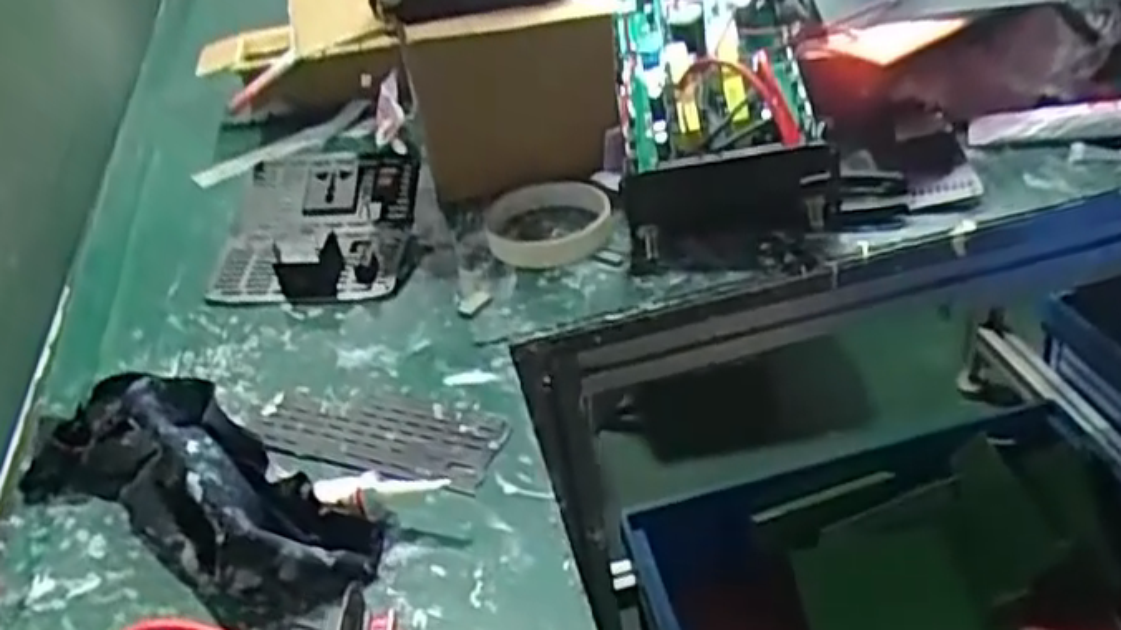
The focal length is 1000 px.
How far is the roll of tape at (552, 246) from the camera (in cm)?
67.8
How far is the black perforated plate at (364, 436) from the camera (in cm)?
53.7
